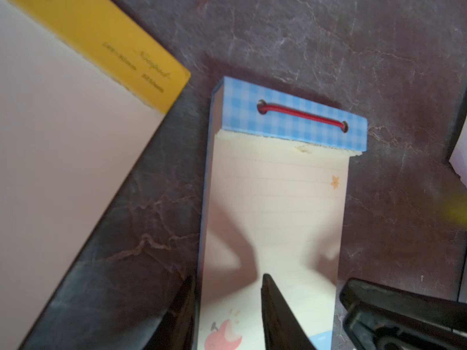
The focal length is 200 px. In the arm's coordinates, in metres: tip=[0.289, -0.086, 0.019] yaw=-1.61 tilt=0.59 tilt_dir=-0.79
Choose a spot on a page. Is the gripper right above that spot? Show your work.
Page: at (276, 184)
Going straight down, the gripper lands at: (229, 284)
Gap right in the picture ≈ 0.025 m
Gap up in the picture ≈ 0.044 m
Picture right, in the arm's axes = (cos(yaw), sin(yaw)) = (cos(-1.61), sin(-1.61)) = (-0.039, -0.999)
Picture up, in the arm's axes = (-sin(yaw), cos(yaw)) = (0.999, -0.039)
Move = gap right × picture right + gap up × picture up = 0.025 × (-0.039, -0.999) + 0.044 × (0.999, -0.039) = (0.043, -0.027) m
Goal = tip + move = (0.289, -0.086) + (0.043, -0.027) = (0.332, -0.113) m
Distance to move = √(0.043² + (-0.027)²) = 0.051 m
Lined up (within 0.02 m)? 0.051 ≥ 0.02, so no
